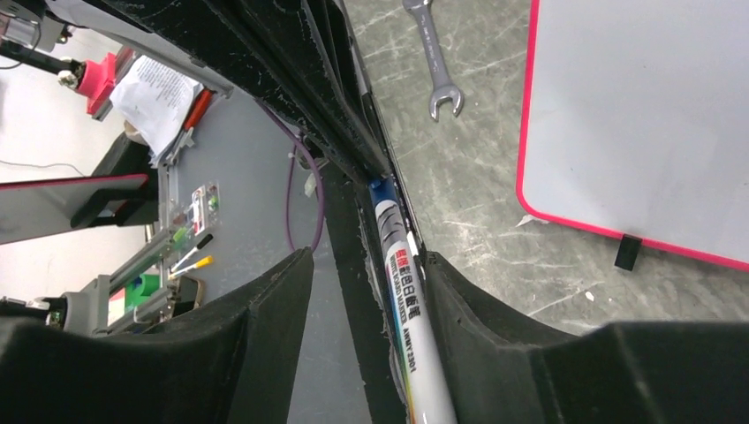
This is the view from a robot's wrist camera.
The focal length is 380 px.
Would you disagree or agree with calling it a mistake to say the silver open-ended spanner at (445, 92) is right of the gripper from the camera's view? disagree
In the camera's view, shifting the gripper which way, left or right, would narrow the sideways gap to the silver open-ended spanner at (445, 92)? right
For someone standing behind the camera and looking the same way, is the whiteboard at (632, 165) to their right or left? right
